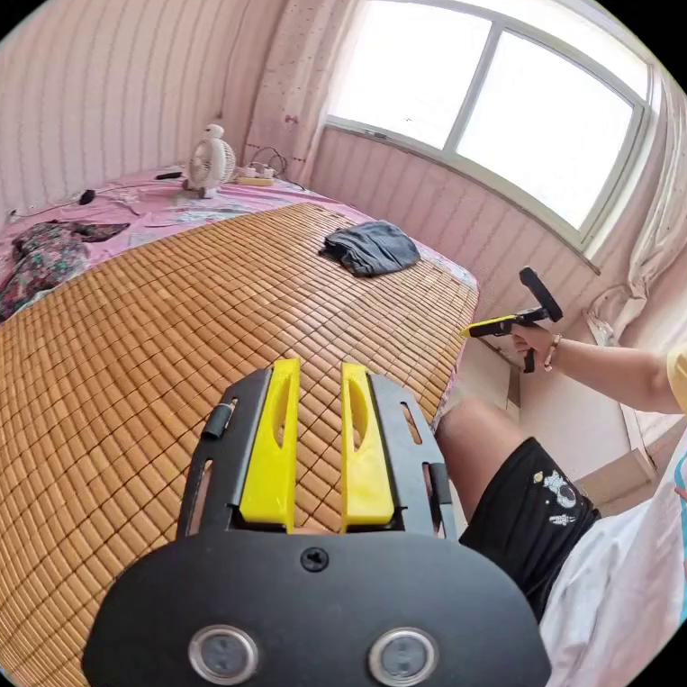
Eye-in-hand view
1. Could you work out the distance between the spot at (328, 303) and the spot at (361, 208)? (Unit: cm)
about 148.4 centimetres
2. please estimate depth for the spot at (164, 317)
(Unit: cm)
about 45.5 centimetres
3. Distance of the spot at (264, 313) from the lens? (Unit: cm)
about 54.2 centimetres
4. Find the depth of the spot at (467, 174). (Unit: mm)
about 1332 millimetres
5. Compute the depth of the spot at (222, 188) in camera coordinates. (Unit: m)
about 1.082 metres
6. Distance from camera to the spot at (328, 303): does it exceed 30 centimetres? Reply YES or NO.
YES
